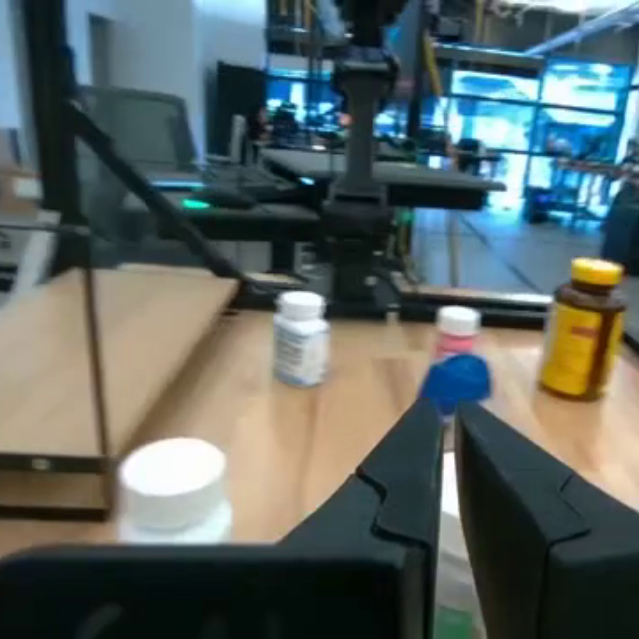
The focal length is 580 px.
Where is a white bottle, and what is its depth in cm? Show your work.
Position in the image: (300, 325)
Opposite edges: (300, 291), (300, 386)
Apparent size = 386 - 291 = 95 px
Physical size ≈ 8.9 cm
Distance = focal length × physical size / apparent size = 580 × 8.9 / 95 = 54.3 cm
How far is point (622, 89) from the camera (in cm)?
521.3
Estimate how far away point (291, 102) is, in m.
4.782
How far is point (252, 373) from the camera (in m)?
0.576
